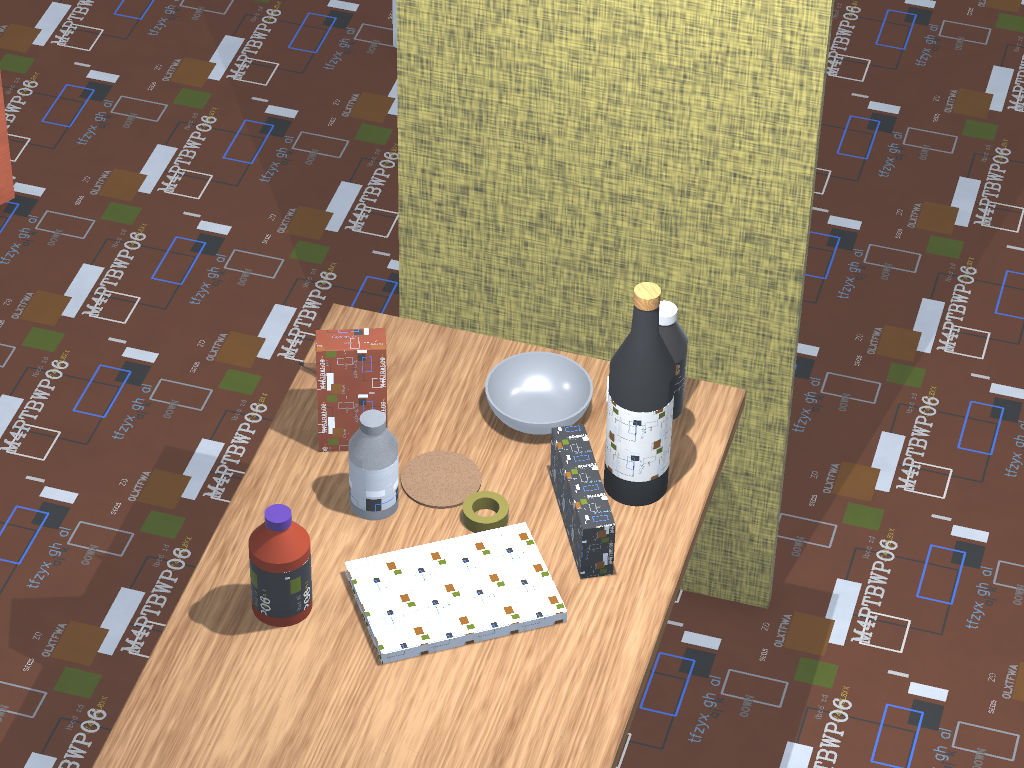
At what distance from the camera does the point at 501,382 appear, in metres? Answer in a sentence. The point at 501,382 sits about 3.78 m away.
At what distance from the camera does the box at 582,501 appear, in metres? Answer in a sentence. The box at 582,501 sits about 3.55 m away.
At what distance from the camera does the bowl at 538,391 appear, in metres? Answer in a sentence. The bowl at 538,391 sits about 3.79 m away.
